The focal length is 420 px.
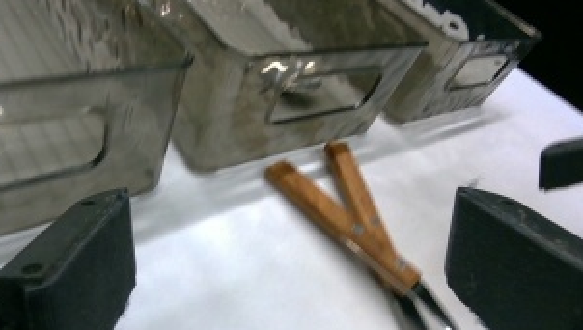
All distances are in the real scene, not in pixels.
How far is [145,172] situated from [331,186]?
115 millimetres

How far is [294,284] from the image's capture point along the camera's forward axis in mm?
199

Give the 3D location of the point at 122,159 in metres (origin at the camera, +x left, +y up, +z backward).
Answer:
(0.072, 0.002, -0.173)

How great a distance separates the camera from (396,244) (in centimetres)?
24.6

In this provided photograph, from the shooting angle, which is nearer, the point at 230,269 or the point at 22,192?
the point at 22,192

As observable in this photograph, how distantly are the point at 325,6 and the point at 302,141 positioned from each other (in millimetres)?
129

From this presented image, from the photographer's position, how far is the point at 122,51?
20.3cm

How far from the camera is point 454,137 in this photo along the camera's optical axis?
0.364 m

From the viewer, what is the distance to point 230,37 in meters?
0.344

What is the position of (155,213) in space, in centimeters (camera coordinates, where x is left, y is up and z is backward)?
(6.6, -2.3, -19.8)

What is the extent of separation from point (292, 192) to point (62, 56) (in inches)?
6.52

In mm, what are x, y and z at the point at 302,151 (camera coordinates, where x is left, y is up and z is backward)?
(-6, 9, -274)

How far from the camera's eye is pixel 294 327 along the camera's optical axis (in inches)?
7.22

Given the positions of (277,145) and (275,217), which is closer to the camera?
(275,217)

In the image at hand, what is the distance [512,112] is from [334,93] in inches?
8.75

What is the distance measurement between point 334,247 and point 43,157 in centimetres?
15.4

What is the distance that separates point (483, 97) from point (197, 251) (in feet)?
1.099

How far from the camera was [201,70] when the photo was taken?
0.194m

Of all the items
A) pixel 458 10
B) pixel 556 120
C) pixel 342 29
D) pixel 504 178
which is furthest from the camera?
pixel 556 120

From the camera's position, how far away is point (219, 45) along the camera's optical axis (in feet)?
0.585

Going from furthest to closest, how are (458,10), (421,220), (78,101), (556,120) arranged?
(556,120) → (458,10) → (421,220) → (78,101)

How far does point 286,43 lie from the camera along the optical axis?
0.369 meters
